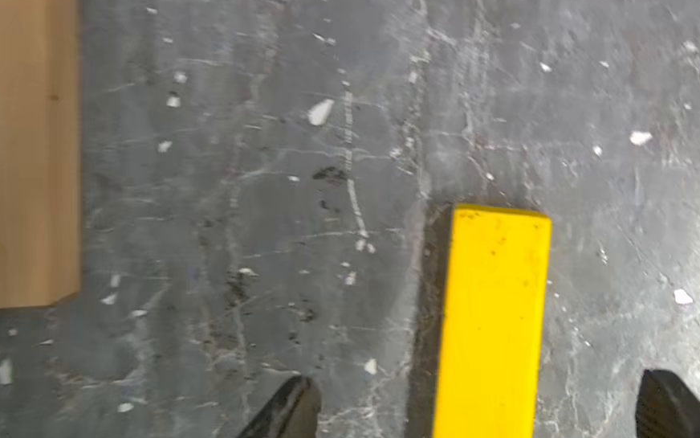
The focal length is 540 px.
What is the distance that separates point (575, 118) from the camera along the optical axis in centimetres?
16.1

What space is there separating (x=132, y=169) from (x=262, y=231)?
45mm

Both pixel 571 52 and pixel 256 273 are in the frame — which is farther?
pixel 256 273

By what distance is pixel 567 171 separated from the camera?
163 millimetres

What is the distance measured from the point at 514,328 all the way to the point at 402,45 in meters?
0.09

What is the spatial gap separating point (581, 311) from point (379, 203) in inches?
2.86

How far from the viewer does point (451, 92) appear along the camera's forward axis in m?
0.17

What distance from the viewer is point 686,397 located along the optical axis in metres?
0.08

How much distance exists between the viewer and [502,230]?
0.15 meters

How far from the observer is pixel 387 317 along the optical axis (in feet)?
0.59

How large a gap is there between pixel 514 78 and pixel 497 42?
0.01 meters

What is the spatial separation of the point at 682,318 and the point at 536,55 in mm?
93

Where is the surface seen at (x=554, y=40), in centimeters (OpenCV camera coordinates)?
(6.6, -5.4, 15.9)

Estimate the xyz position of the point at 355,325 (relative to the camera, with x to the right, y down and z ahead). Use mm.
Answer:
(4, 30, 183)

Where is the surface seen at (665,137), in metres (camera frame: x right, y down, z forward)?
(0.102, -0.023, 0.156)

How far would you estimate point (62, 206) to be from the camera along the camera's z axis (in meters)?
0.19

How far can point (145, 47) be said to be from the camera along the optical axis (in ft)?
0.61

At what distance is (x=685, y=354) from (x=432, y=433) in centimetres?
8.4

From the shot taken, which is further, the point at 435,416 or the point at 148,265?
the point at 148,265

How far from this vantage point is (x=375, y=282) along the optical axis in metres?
0.18
